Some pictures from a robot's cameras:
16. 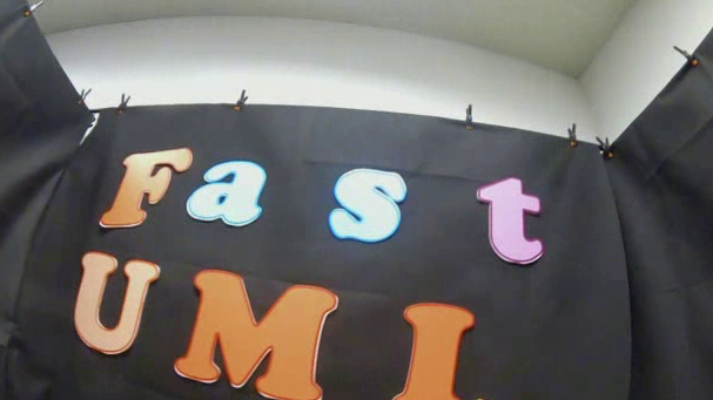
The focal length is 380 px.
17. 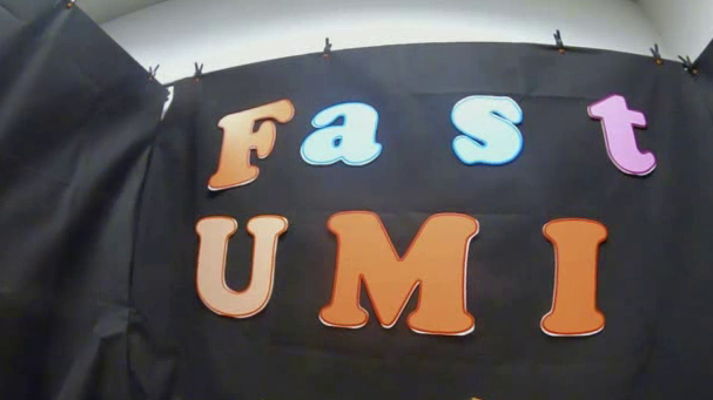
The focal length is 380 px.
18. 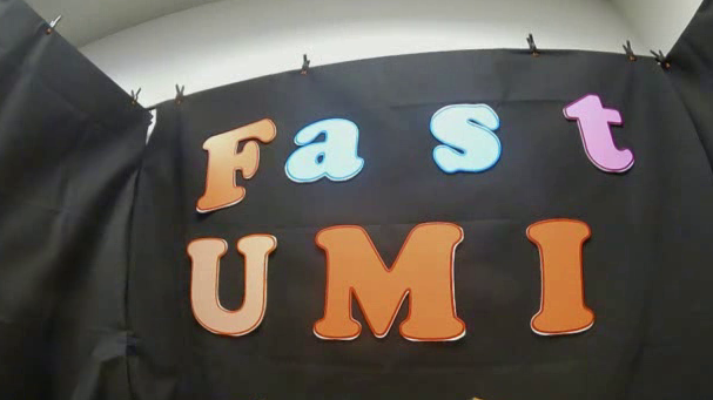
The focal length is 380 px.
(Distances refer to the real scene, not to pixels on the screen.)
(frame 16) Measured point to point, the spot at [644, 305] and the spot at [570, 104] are 162.8 centimetres apart.
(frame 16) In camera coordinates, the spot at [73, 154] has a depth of 121.6 centimetres.
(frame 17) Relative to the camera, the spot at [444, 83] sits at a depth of 108.1 centimetres.
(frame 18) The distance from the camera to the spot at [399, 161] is 104.4 centimetres.
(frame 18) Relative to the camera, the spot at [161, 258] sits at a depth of 116.3 centimetres.
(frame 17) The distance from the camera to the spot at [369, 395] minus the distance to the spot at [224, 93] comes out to -51.8 centimetres.
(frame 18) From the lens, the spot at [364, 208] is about 101.5 centimetres away.
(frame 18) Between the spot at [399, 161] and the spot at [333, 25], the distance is 129.1 centimetres.
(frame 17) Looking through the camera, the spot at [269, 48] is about 143.5 centimetres away.
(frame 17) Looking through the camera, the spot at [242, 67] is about 136.3 centimetres away.
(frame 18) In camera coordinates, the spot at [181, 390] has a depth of 101.5 centimetres.
